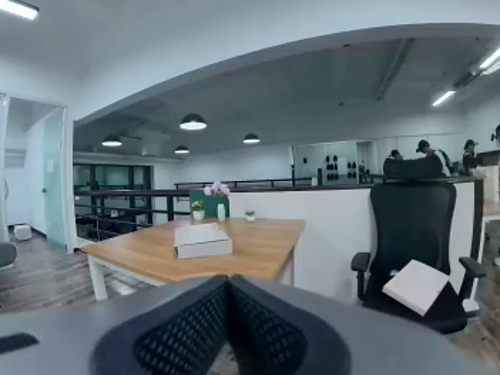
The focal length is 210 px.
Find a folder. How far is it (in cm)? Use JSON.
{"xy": [201, 241], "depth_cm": 90.1}
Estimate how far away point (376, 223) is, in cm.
117.9
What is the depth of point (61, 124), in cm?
288.1
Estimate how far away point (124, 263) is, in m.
0.812
